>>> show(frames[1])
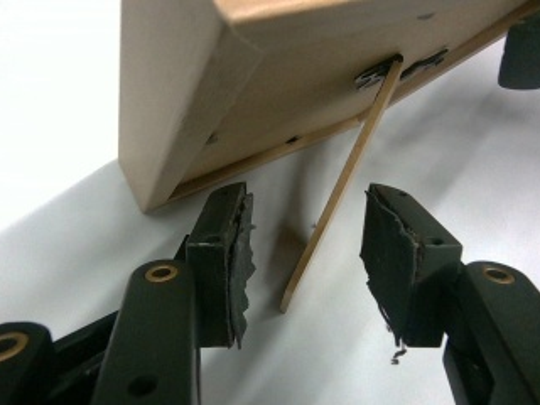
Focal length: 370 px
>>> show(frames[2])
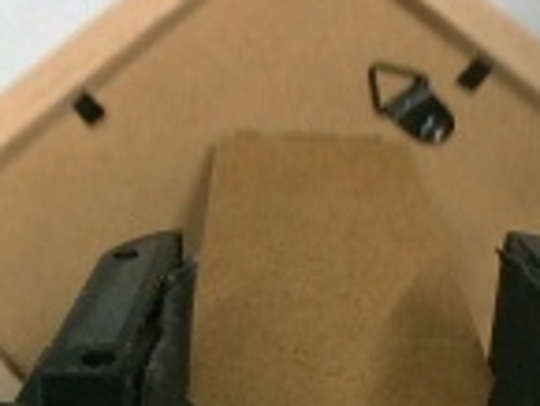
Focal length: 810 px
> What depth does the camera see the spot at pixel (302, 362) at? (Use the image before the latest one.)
0.127 meters
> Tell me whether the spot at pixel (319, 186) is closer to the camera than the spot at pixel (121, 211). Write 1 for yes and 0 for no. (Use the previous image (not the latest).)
0
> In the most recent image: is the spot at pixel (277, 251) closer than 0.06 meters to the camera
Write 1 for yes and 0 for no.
0
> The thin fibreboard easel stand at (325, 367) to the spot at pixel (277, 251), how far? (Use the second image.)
0.021 meters
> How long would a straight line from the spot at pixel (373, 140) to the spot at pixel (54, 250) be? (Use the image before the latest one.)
0.152 meters
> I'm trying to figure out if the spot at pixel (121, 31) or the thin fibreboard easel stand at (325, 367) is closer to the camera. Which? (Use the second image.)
The thin fibreboard easel stand at (325, 367)
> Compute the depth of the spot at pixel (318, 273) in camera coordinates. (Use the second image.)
0.109 meters
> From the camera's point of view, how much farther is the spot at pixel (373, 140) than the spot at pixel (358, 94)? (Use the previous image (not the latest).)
0.057 meters
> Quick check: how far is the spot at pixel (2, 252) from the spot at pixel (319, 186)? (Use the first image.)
0.126 meters
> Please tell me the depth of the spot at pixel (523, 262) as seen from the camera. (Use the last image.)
0.095 meters
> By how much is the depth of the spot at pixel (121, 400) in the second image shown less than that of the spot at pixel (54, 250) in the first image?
0.059 meters
